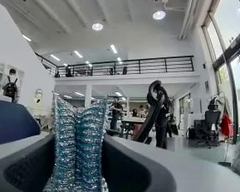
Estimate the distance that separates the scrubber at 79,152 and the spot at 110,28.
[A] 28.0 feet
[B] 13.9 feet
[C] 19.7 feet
C

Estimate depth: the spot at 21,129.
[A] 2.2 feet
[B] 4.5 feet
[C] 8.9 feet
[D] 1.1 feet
A

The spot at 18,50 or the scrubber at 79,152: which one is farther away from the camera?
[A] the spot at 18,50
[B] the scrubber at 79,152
A

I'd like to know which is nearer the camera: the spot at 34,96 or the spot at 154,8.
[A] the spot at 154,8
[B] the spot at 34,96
B

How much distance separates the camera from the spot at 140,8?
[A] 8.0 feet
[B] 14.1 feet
B

